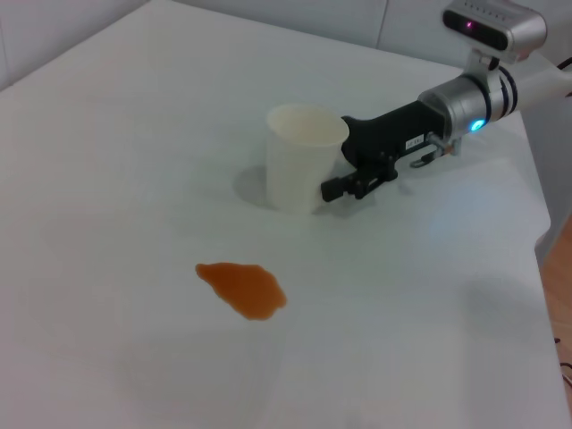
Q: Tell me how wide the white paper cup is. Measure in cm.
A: 6.0 centimeters
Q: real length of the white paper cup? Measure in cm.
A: 9.8 centimeters
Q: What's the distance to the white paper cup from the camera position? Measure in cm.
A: 45.8 centimeters
